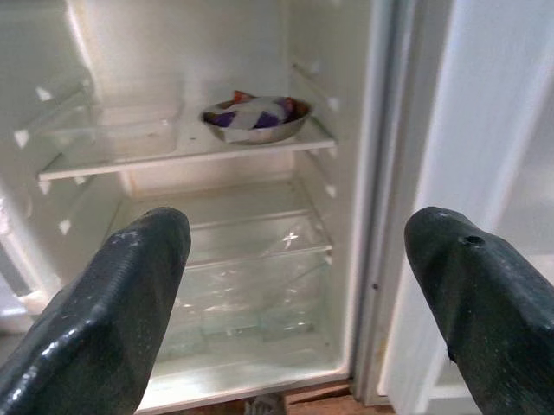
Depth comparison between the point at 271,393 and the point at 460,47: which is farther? The point at 271,393.
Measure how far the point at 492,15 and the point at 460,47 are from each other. 1.3in.
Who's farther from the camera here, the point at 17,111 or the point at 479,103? The point at 17,111.
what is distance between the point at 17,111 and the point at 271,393 23.1in.
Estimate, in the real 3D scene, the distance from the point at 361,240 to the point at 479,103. 9.4in.
